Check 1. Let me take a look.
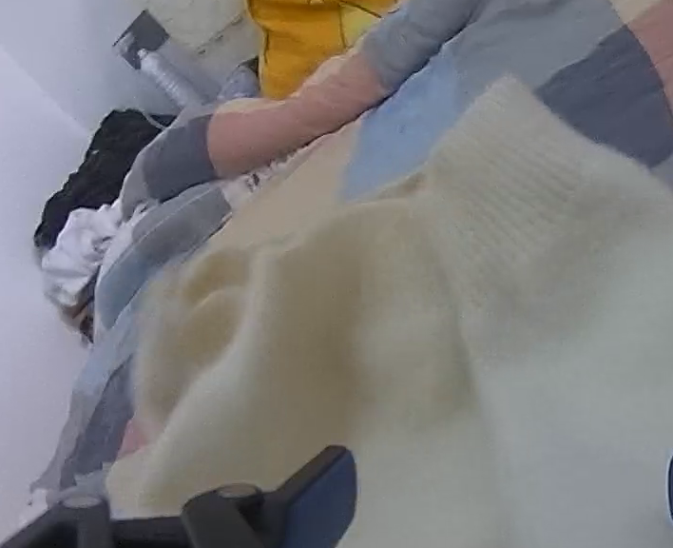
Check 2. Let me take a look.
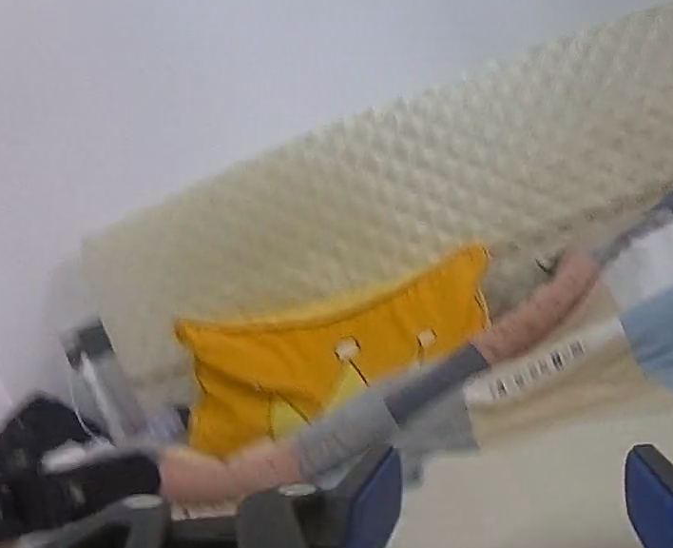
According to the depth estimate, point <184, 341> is 145.7 centimetres from the camera.
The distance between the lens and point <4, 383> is 187.0 centimetres.
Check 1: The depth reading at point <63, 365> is 146.5 centimetres.
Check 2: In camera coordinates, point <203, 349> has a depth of 143.3 centimetres.
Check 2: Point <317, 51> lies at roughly 154.4 centimetres from the camera.
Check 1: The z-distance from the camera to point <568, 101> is 47.2 centimetres.
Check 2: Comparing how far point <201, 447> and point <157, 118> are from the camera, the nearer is point <201, 447>.
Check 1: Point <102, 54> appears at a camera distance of 160.4 centimetres.
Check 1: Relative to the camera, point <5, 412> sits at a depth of 131.9 centimetres.
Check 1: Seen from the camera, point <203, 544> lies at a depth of 8.3 centimetres.
